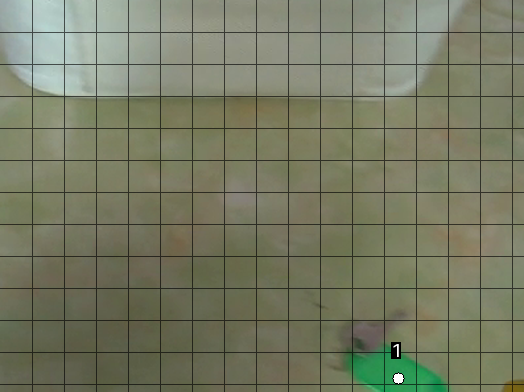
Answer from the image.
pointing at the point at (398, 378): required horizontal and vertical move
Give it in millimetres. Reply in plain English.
70 millimetres to the right and 100 millimetres down in the gripper's frame.
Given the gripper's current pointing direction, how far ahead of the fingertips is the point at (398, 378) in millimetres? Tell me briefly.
Close to 94 millimetres.
